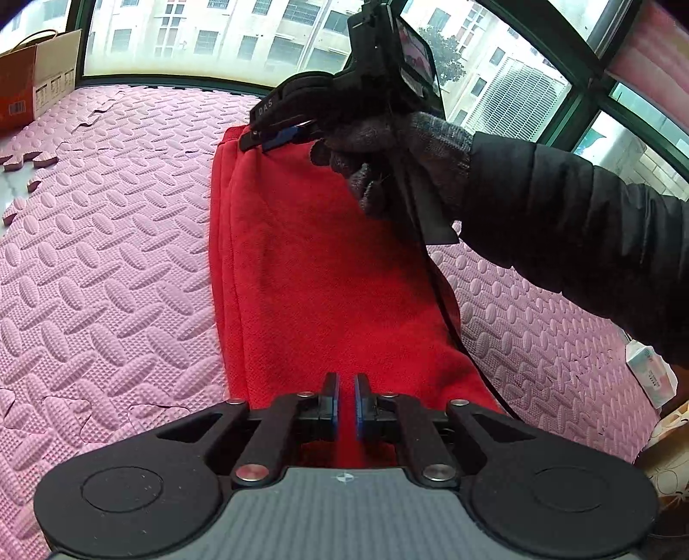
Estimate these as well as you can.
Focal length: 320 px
As the crow flies, the surface at (311, 313) to the surface at (391, 90) is 14.8 cm.
The Euclidean distance from the surface at (186, 357) to the surface at (333, 129) measures 17.5 cm.
Subtracting the depth of the surface at (391, 90) from that of the surface at (333, 129) gives 3.2 cm.
Checking the surface at (214, 262) against the surface at (186, 357), the farther from the camera turns out to be the surface at (214, 262).
Relative to the surface at (206, 549), the surface at (347, 102) is further back by 14.5 cm.
In this image, the depth of the surface at (311, 313) is roughly 18.7 cm.
From the surface at (347, 102) to the surface at (206, 549) it is 22.7 cm.
